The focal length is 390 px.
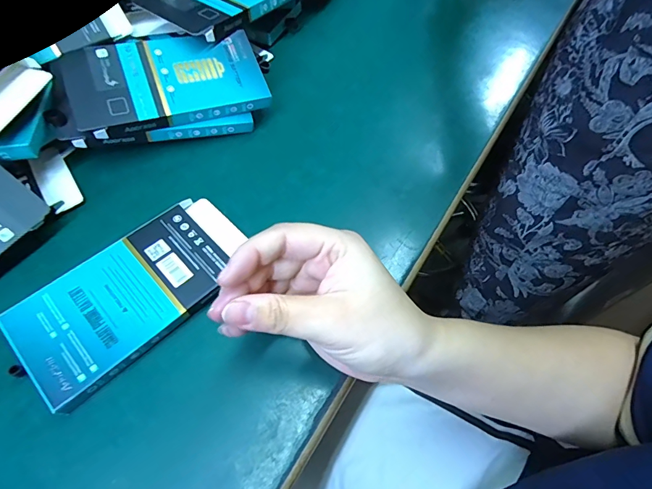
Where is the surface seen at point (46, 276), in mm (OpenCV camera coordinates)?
(-200, 23, 282)

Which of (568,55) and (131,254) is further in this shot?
(568,55)

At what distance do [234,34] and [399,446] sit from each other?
0.40 meters

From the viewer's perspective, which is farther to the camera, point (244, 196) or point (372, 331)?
point (244, 196)

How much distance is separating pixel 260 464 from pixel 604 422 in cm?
23.8

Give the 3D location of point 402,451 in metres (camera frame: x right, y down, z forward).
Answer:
(0.067, 0.183, 0.348)

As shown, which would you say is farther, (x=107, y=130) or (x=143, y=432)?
(x=107, y=130)

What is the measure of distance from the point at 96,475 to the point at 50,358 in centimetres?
7.4

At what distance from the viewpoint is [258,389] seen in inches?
9.77

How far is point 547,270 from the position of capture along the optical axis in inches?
24.22

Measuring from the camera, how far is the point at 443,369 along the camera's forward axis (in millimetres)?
227

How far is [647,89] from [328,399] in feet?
1.45

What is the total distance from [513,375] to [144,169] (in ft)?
1.05

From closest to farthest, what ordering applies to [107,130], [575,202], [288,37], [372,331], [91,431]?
[372,331]
[91,431]
[107,130]
[288,37]
[575,202]

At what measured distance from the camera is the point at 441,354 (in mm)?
225

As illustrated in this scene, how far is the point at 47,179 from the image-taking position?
0.32 metres

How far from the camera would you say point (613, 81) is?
16.41 inches

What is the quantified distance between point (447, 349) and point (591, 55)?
0.42 m

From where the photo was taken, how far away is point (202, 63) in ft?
1.11

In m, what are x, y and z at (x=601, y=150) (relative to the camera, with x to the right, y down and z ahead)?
(0.323, -0.110, 0.462)

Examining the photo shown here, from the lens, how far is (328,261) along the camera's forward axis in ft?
0.71

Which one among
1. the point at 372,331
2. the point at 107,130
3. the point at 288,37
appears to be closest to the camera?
the point at 372,331

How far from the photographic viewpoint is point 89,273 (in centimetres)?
26.8
